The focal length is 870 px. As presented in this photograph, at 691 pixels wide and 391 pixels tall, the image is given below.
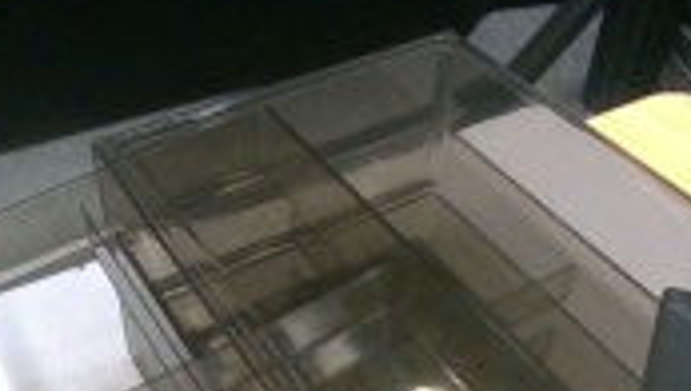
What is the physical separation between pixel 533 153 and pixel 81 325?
0.181 meters

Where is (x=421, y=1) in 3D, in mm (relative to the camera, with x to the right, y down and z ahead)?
(110, -295, 1411)

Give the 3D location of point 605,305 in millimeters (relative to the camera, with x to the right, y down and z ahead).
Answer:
(80, 35, 286)

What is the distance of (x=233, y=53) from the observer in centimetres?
131.6

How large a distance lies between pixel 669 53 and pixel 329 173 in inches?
52.60

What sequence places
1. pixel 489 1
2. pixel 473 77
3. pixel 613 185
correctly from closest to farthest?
pixel 613 185 → pixel 473 77 → pixel 489 1

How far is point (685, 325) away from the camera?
9.1 cm

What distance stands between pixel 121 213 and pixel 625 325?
0.520 feet

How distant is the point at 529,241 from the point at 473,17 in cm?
121.5

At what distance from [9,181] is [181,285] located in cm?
117.6

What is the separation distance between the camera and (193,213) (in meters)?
0.273

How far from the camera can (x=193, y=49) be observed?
1.277m

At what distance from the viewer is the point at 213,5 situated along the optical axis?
1.250 m

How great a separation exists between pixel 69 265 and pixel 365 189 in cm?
11.1

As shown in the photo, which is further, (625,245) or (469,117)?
(469,117)

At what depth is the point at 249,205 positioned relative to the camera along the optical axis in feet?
0.939

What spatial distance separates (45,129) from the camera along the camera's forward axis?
1.242 meters

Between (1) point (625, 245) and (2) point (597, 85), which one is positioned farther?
(2) point (597, 85)

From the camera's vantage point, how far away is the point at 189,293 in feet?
0.713

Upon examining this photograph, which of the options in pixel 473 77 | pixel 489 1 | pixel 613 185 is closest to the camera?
pixel 613 185

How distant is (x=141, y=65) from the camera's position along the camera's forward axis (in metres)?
1.255

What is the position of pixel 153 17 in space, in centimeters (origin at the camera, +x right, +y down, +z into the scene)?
(-27.0, -24.7, 121.8)
